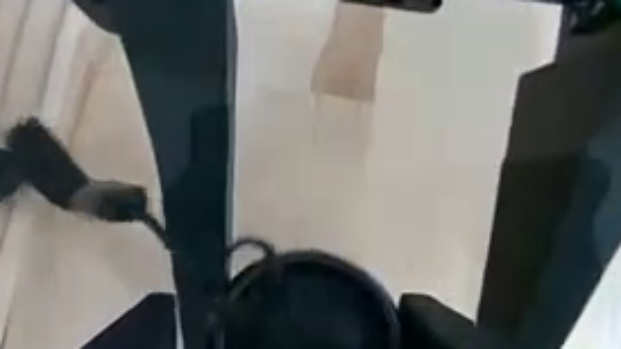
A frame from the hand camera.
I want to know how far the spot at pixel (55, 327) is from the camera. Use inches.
7.8 in.

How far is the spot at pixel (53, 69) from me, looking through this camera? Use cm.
Around 22.4 cm.

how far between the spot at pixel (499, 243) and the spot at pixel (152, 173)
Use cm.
I'd say 10.9 cm.

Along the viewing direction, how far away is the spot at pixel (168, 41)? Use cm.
About 11.6 cm from the camera.

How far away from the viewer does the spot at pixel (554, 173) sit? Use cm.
Looks like 13.5 cm.

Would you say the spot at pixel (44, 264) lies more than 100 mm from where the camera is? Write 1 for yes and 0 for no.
1

